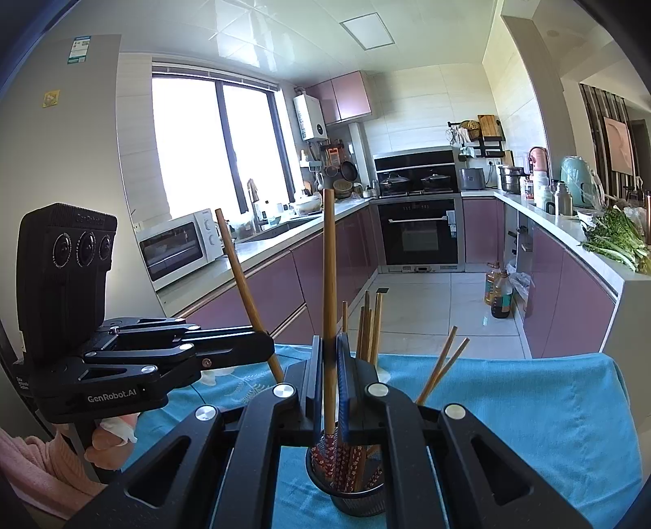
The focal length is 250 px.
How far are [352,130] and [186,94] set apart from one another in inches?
74.15

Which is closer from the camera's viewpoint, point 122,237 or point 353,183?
point 122,237

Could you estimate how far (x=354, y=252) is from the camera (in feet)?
6.768

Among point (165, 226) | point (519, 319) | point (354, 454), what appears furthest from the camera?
point (519, 319)

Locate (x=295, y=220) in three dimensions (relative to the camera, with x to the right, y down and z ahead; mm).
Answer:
(-254, -486, 1930)

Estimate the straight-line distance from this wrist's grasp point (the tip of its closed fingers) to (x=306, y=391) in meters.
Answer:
0.050

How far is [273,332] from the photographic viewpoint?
1135 millimetres

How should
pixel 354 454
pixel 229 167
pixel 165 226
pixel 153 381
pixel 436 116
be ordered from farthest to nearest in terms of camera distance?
pixel 436 116, pixel 229 167, pixel 165 226, pixel 354 454, pixel 153 381

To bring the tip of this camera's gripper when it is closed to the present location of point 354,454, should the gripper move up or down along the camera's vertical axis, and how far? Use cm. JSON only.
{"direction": "down", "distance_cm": 12.1}

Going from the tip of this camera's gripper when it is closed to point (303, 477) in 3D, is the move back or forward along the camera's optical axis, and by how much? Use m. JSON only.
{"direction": "forward", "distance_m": 0.109}

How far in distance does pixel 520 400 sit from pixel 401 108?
2.915 m

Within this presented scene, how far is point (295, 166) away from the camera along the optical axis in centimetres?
227.2

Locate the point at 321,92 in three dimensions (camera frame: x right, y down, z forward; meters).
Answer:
(-0.073, -2.122, 2.226)

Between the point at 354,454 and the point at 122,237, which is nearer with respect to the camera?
the point at 354,454

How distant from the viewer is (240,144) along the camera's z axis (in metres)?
1.762

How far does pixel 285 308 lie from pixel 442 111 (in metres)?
2.559

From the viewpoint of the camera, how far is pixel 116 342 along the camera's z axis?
0.114 m

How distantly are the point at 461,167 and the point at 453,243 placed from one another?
875 millimetres

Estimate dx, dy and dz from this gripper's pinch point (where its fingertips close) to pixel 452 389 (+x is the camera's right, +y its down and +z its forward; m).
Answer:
(0.178, 0.118, 0.175)

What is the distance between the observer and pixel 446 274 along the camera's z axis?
2249 mm

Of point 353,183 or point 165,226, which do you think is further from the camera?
point 353,183

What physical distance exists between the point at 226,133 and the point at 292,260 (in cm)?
125.3

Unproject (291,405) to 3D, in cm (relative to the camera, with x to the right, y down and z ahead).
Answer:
(-1.1, 4.0, 7.3)

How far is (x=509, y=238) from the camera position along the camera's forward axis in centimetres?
153.2

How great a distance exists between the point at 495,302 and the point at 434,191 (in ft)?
3.888

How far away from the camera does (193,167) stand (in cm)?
137.0

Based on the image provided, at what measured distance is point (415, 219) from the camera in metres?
2.195
